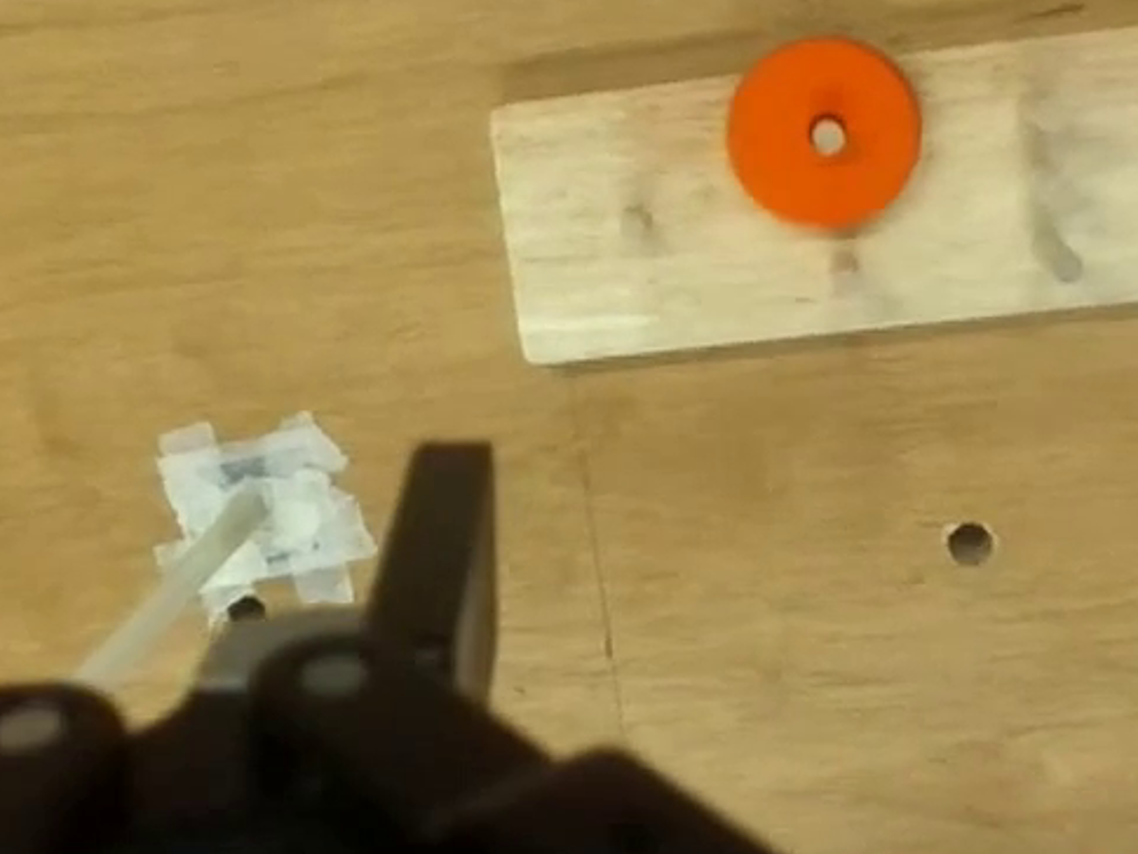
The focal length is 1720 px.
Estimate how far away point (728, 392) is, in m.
0.365
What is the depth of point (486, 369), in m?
0.369
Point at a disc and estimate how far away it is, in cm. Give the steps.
Pixel: (869, 137)
Opposite edges: (727, 111), (917, 156)
Apparent span = √((917 - 727)² + (156 - 111)²) = 195 px
Actual span ≈ 3.8 cm
Distance from the camera = focal length · actual span / apparent span = 1720 · 3.8 / 195 = 33.5 cm
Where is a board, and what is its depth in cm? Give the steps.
Pixel: (576, 266)
Opposite edges: (1050, 36), (1079, 311)
Apparent span = √((1079 - 1050)² + (311 - 36)²) = 277 px
Actual span ≈ 5.5 cm
Distance from the camera = focal length · actual span / apparent span = 1720 · 5.5 / 277 = 34.2 cm
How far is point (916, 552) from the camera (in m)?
0.367
